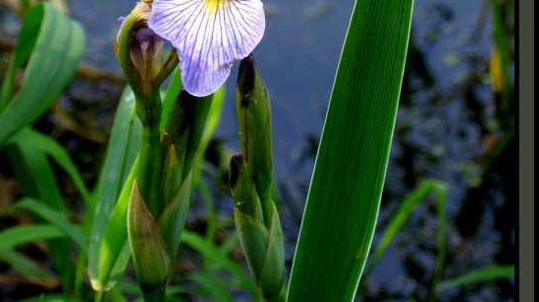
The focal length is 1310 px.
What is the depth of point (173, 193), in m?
0.380
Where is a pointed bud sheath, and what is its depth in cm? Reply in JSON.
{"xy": [256, 229], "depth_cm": 38.5}
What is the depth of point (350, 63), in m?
0.374
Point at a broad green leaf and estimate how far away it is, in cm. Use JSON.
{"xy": [350, 157], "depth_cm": 38.0}
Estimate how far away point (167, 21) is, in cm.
34.3
